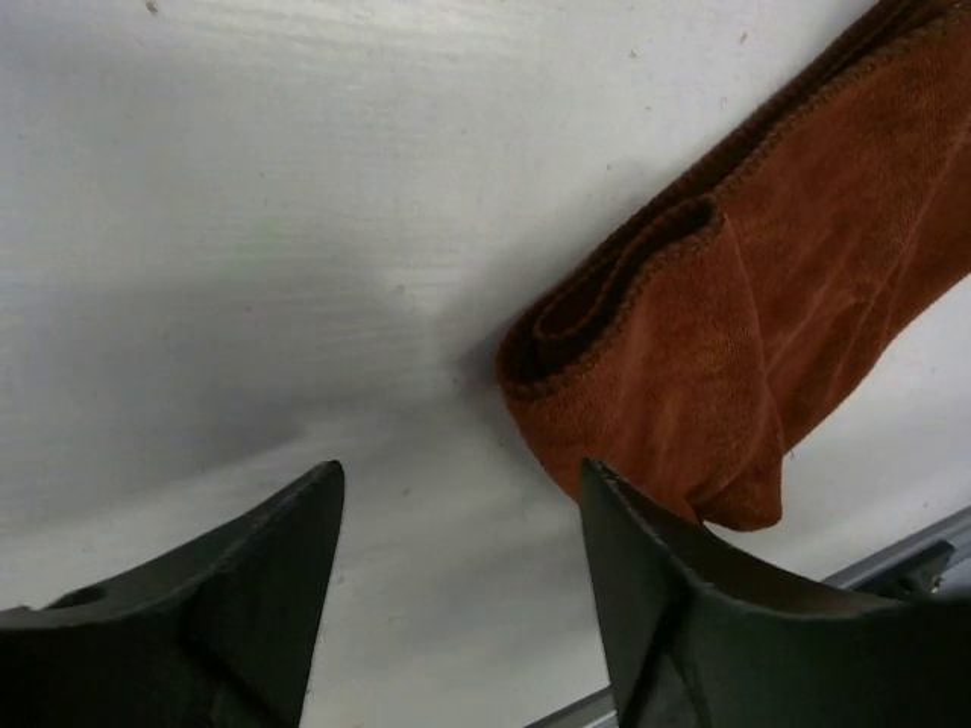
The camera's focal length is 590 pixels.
- my fingertips and the rust-brown towel located at 744,302, less than 300 mm apart?
[A] Yes [B] No
- [A] Yes
